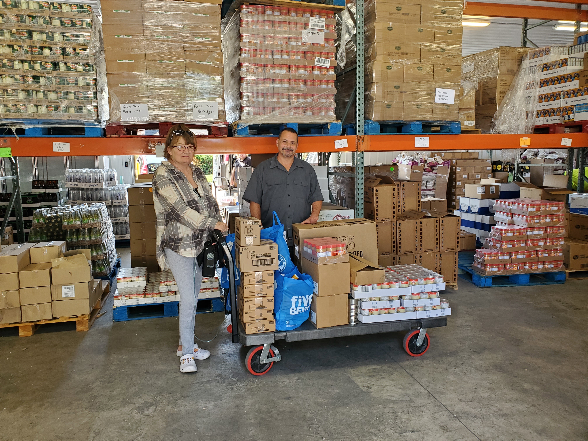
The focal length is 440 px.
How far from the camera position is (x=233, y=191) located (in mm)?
11852

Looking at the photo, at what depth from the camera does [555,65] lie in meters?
6.43

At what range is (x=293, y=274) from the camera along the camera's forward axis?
12.5ft

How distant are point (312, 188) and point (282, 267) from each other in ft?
4.09

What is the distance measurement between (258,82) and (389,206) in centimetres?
219

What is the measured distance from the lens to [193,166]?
4031 mm

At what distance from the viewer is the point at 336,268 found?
379 centimetres

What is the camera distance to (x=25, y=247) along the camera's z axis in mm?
4859

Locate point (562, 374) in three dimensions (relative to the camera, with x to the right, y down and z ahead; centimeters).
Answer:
(228, 130, 373)

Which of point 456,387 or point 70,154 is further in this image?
point 70,154

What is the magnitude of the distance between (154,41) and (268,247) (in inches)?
94.2

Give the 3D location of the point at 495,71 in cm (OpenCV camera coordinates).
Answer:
(309, -228, 675)

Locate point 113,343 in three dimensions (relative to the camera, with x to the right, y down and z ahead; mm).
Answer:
(-1839, 1253, 4473)

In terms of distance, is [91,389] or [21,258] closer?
[91,389]

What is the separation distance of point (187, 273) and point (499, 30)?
1541 cm

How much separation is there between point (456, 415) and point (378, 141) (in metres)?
3.15

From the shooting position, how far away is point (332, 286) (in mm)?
3799

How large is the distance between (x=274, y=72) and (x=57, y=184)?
6201 mm

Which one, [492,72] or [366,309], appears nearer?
[366,309]

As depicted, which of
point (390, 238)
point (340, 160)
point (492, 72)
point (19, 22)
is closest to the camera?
point (19, 22)

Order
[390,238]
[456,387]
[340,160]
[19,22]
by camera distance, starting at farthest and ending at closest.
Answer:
[340,160] → [390,238] → [19,22] → [456,387]

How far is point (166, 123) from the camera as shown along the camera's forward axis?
4.57 metres

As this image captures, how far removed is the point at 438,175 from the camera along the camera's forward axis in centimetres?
1187
